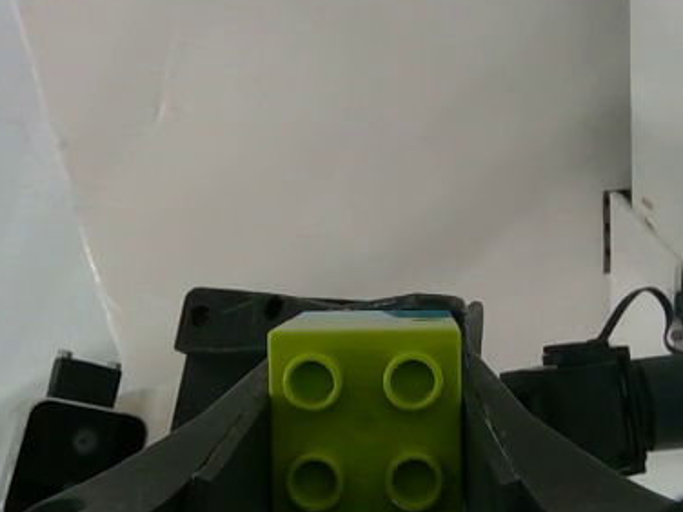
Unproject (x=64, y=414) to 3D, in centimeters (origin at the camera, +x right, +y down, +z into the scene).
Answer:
(-9.6, 5.5, 25.6)

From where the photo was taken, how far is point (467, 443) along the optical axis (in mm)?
110

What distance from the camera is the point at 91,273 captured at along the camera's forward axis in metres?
0.766

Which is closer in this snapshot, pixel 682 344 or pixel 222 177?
pixel 682 344

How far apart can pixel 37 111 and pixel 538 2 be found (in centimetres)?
50.9

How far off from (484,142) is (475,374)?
61.5 centimetres

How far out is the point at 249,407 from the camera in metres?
0.109

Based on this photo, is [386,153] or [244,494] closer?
[244,494]

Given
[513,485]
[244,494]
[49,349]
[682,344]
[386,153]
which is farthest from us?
[49,349]

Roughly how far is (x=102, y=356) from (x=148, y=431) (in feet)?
2.002

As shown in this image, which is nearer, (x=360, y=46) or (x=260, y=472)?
(x=260, y=472)

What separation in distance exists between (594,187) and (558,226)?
5.4 centimetres

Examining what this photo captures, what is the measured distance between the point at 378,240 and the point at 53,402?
0.518 m

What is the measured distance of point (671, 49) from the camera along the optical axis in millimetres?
507

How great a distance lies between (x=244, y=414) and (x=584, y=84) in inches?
25.97

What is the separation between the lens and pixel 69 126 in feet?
2.323

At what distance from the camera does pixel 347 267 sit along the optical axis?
76.0 cm

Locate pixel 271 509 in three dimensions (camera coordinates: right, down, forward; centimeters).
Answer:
(-1.1, 4.0, 11.4)

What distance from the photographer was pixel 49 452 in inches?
9.87

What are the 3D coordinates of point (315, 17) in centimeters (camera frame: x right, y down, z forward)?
(-2.3, -22.0, 67.1)

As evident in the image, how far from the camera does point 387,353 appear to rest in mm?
118

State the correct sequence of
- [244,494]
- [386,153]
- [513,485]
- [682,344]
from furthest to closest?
1. [386,153]
2. [682,344]
3. [244,494]
4. [513,485]

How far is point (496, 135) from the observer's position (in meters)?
0.708
